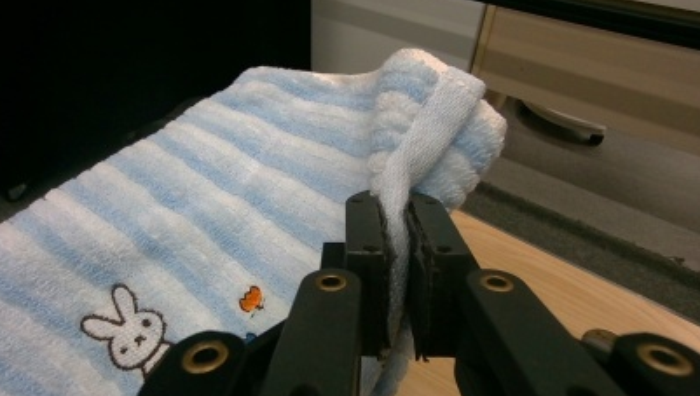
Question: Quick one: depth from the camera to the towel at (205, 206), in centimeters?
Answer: 15.2 cm

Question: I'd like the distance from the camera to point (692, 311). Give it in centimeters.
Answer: 106.5 cm

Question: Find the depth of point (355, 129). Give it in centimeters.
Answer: 17.2 cm

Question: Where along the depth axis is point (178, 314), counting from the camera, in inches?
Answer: 4.4 in

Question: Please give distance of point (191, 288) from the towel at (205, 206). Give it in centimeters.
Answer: 4.1 cm

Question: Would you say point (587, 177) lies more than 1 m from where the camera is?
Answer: Yes

